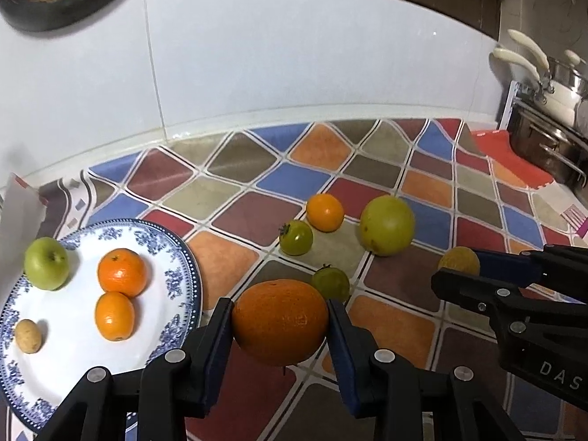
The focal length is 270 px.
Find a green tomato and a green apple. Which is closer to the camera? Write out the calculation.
Green tomato: at (295, 235), depth ≈ 21.7 cm
Green apple: at (46, 265), depth ≈ 17.4 cm
Comparison: 17.4 < 21.7
Answer: green apple
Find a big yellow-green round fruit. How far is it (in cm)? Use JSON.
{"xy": [387, 227], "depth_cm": 20.1}
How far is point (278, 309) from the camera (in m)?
0.098
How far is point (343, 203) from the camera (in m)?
0.282
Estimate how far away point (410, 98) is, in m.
0.388
